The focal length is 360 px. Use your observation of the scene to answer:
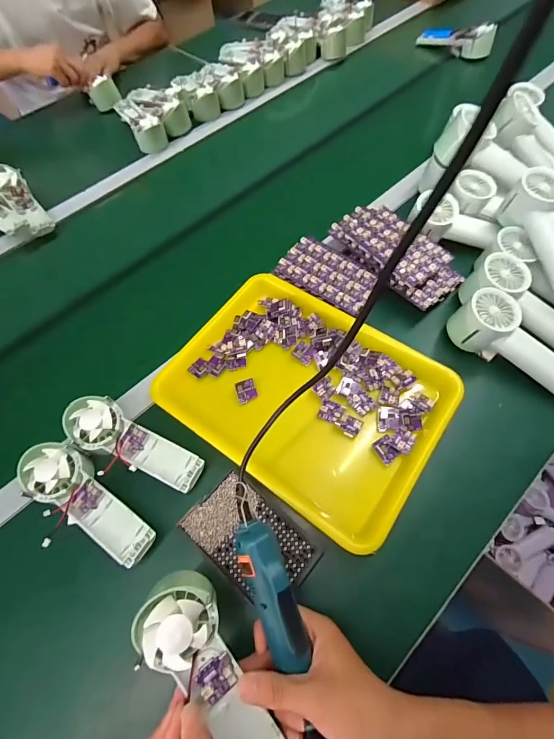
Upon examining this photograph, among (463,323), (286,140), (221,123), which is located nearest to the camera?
(463,323)

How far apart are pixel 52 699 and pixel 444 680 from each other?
0.465 meters

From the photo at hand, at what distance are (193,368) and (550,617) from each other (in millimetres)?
729

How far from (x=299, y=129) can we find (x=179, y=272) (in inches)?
25.19

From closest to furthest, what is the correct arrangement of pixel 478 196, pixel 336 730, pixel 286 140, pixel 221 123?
pixel 336 730 → pixel 478 196 → pixel 221 123 → pixel 286 140

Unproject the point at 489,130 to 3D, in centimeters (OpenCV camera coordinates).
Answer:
(31.3, -35.2, 52.7)

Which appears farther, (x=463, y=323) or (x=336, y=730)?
(x=463, y=323)

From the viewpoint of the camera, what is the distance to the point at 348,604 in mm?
393

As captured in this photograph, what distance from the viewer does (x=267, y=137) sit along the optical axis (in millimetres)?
919

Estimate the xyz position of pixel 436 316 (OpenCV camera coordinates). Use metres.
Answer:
(0.232, -0.078, 0.520)

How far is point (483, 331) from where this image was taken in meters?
0.442

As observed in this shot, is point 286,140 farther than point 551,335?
Yes

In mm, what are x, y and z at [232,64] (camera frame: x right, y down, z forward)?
(-104, -705, 826)

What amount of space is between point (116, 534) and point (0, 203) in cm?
64.6

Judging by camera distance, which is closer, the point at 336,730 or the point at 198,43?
the point at 336,730

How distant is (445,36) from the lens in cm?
84.7

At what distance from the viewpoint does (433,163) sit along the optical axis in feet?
1.929

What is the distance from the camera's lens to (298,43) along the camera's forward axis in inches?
32.42

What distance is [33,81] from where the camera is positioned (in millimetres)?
932

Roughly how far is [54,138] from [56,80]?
434mm

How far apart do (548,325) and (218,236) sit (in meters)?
0.513

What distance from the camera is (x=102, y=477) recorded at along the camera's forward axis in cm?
39.8

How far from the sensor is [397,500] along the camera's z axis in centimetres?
39.0
